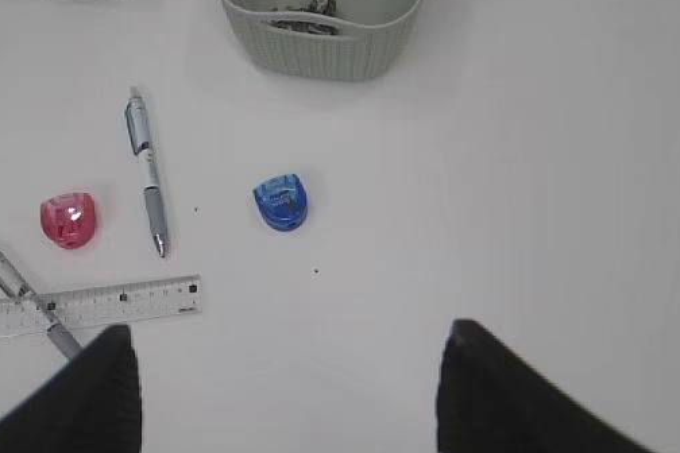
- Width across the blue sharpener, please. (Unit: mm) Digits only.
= 37
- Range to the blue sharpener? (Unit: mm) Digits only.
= 485
